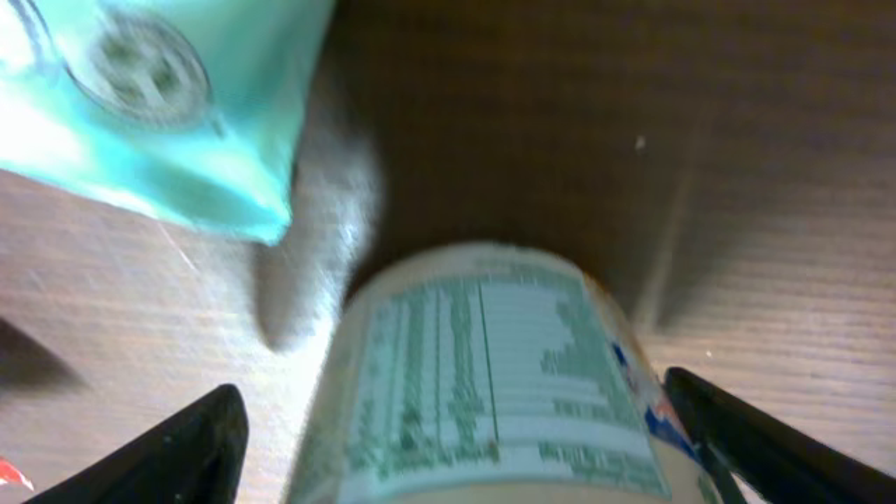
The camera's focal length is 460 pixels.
For the fingers to point straight at the teal tissue packet, how much horizontal and vertical travel is needed?

3.3 cm left, 6.7 cm up

